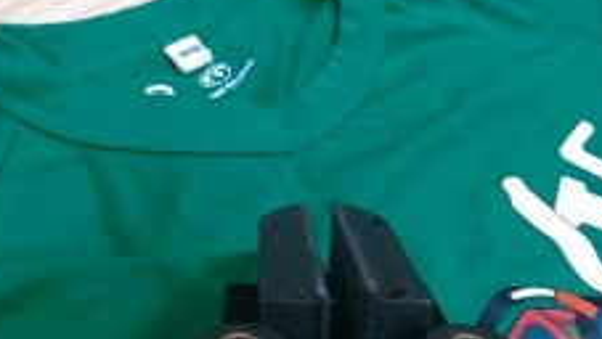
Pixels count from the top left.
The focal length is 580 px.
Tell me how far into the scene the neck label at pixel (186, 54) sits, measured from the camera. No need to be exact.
Roughly 20 cm from the viewpoint.
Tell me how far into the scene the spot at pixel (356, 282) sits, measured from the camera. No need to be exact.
Roughly 9 cm from the viewpoint.
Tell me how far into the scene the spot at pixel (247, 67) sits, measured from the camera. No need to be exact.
Roughly 20 cm from the viewpoint.
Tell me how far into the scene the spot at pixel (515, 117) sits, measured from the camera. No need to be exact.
Roughly 22 cm from the viewpoint.
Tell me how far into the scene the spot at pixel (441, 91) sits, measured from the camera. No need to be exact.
Roughly 22 cm from the viewpoint.
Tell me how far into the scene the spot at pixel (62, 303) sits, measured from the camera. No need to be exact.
Roughly 14 cm from the viewpoint.
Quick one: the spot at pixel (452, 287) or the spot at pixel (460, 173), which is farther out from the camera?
It's the spot at pixel (460, 173).
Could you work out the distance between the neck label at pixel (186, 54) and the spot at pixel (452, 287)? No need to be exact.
Around 12 cm, point to point.
